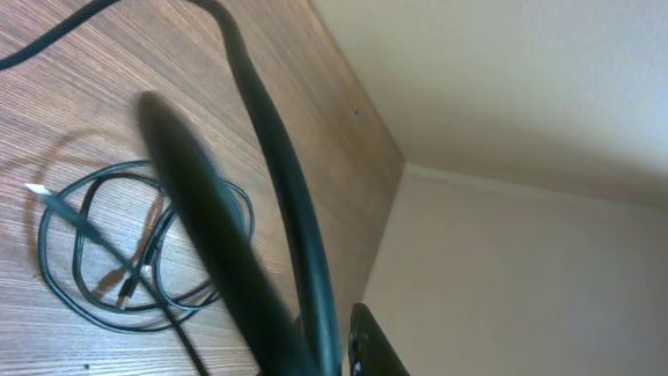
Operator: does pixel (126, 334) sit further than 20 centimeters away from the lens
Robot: Yep
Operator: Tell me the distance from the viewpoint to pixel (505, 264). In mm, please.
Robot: That's 870 millimeters.
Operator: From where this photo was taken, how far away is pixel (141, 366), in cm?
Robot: Somewhere near 42.0 centimeters.
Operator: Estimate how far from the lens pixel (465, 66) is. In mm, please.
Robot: 574 millimeters from the camera.
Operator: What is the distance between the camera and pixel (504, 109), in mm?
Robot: I'd estimate 647 millimeters.
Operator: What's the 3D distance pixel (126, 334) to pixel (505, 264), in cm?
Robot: roughly 78.1 centimeters
